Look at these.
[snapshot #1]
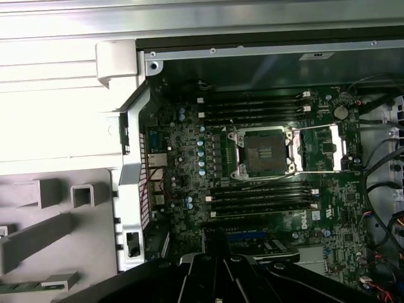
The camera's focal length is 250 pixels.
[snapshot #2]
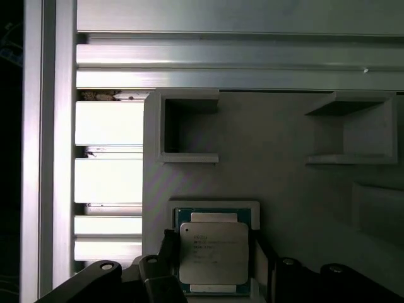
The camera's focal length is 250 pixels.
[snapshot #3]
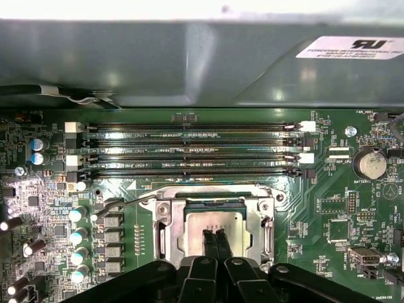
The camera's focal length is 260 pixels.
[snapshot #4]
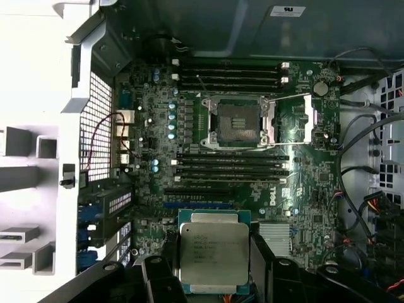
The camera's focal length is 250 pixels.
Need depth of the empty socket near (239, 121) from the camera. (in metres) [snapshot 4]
0.346 m
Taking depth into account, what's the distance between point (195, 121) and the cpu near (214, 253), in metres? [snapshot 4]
0.224 m
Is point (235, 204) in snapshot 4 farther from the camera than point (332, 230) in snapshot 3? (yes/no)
Yes
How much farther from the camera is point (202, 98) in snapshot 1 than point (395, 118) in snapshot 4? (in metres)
0.070 m
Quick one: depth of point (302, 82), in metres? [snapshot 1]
0.338 m
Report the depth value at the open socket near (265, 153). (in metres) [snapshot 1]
0.356 m
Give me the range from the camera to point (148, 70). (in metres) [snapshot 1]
0.208 m
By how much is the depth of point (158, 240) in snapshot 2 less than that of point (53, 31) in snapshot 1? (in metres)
0.208 m
